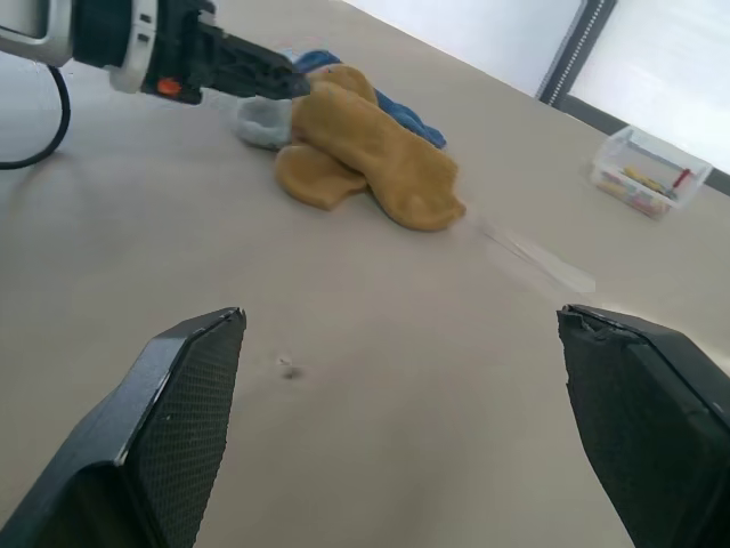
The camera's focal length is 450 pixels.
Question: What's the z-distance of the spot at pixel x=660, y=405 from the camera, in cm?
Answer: 6.4 cm

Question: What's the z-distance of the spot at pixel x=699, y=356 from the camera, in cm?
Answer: 6.7 cm

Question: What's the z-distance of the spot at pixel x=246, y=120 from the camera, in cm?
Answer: 38.1 cm

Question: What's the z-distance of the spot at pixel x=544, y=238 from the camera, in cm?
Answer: 38.4 cm

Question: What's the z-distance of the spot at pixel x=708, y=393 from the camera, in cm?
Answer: 6.0 cm

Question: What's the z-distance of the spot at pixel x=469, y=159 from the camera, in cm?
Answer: 46.2 cm

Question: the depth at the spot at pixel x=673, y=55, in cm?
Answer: 69.5 cm

